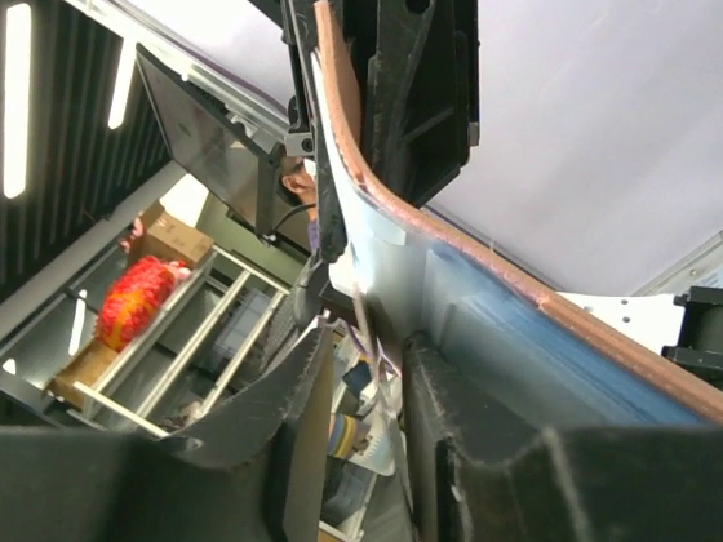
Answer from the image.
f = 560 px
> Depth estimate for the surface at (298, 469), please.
90 millimetres
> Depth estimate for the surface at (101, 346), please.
3784 millimetres
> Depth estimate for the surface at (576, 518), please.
34 millimetres
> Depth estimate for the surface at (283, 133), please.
730 millimetres
